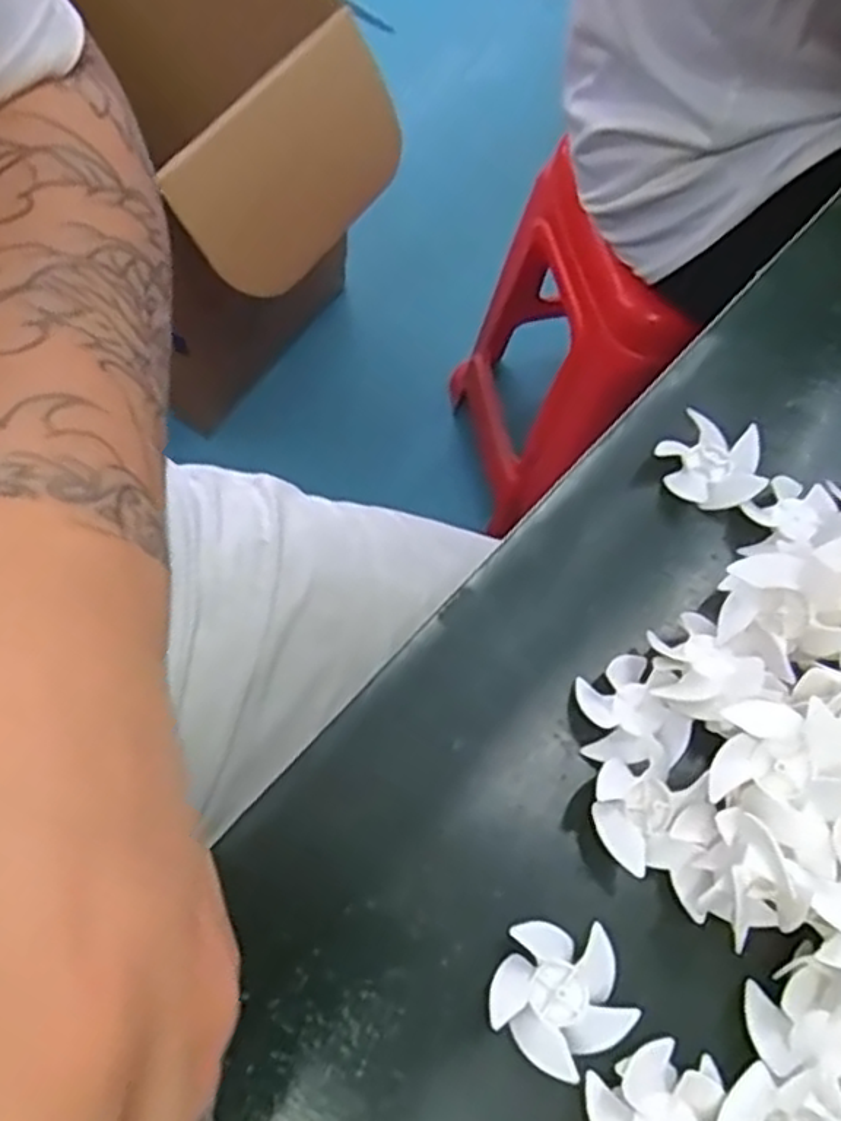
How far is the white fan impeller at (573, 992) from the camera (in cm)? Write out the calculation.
Endpoints: (557, 925), (557, 1079)
True size ≈ 4.7 cm
Apparent size = 1079 − 925 = 154 px
Focal length ≈ 900 px
Distance from the camera = focal length × true size ÷ apparent size = 900 × 4.7 ÷ 154 = 27.5 cm
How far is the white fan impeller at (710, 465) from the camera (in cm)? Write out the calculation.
Endpoints: (653, 454), (759, 454)
True size ≈ 4.3 cm
Apparent size = 759 − 653 = 106 px
Distance from the camera = focal length × true size ÷ apparent size = 900 × 4.3 ÷ 106 = 36.5 cm
